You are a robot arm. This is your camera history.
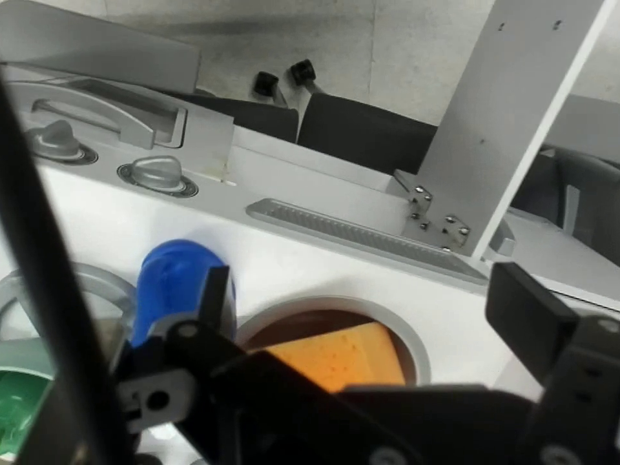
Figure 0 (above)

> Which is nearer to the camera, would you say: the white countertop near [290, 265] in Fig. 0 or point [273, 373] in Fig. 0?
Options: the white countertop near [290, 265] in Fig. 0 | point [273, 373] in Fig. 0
point [273, 373] in Fig. 0
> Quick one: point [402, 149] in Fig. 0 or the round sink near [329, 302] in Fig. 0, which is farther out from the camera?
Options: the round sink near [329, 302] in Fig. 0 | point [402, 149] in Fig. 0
point [402, 149] in Fig. 0
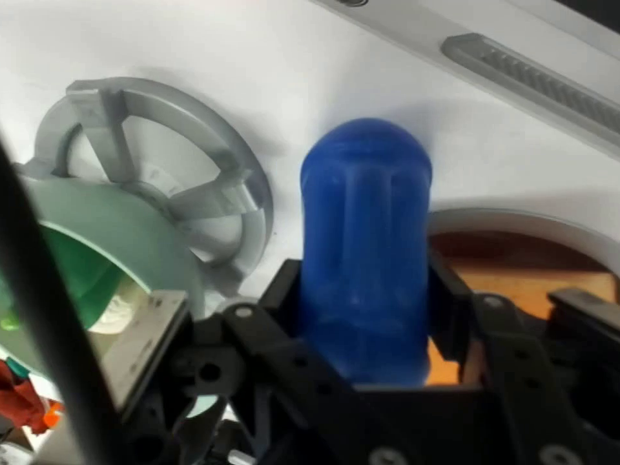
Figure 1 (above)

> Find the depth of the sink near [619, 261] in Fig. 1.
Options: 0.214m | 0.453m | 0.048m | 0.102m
0.214m
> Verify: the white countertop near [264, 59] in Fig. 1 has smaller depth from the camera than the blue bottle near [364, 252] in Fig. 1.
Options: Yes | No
No
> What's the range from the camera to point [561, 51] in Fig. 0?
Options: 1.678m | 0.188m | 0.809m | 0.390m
0.390m
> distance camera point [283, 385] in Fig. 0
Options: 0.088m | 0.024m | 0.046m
0.088m
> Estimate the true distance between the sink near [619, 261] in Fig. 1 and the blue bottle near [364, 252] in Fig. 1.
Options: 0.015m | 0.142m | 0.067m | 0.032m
0.142m
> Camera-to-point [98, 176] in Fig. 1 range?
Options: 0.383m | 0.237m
0.237m
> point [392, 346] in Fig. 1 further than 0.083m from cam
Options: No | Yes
Yes
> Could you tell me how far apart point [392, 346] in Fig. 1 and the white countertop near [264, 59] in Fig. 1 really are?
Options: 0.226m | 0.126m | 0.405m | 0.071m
0.126m
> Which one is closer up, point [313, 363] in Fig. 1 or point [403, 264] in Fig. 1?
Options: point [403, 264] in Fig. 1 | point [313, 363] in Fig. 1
point [313, 363] in Fig. 1
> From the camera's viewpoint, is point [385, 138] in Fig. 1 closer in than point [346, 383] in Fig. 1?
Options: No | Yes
No
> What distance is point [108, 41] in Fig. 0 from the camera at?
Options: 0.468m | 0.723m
0.468m
